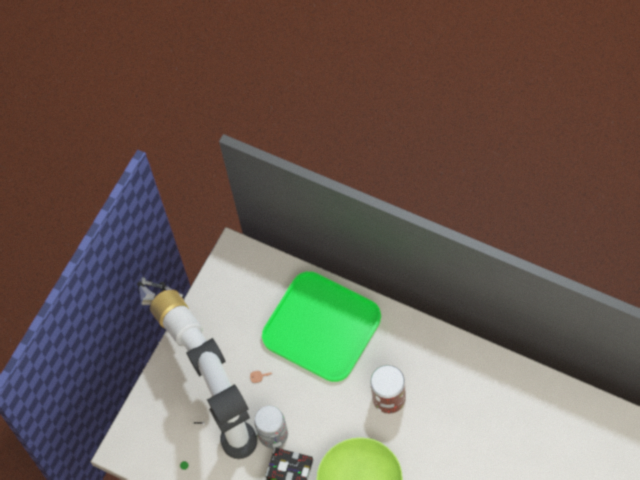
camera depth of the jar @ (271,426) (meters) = 3.6
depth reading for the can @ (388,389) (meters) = 3.6
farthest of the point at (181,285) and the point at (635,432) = point at (181,285)
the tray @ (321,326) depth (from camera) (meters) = 3.8
